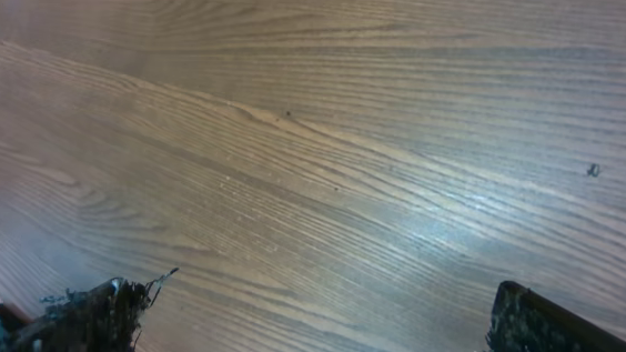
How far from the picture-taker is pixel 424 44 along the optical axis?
340 millimetres

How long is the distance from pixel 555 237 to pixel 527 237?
1.9 centimetres

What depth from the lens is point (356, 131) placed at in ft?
1.160

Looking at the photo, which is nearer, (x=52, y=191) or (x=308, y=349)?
(x=308, y=349)

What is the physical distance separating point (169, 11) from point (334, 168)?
0.340 meters

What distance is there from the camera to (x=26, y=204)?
55.1 centimetres

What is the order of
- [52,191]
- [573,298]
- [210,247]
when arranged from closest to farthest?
[573,298]
[210,247]
[52,191]

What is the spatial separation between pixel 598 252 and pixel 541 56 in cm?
16.4

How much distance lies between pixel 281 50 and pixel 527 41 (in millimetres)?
246

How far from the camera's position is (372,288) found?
324 mm

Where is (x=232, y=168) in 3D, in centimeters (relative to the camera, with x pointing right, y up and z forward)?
(-9.0, 0.9, 40.6)

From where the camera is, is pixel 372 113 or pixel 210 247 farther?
pixel 210 247

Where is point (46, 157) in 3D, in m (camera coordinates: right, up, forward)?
(-0.406, 0.029, 0.550)

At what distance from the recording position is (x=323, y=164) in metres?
0.362

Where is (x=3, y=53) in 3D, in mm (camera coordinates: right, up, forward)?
(-563, 223, 655)

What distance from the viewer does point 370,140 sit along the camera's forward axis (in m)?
0.347

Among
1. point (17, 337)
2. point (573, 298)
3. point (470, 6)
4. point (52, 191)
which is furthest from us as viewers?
point (52, 191)

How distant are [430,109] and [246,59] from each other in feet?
0.732

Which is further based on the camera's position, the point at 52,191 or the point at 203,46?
the point at 52,191

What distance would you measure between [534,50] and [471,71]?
0.173 ft

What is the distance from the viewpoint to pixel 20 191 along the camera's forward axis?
22.12 inches

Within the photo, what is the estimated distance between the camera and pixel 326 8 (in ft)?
1.284

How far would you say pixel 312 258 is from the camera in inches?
13.83
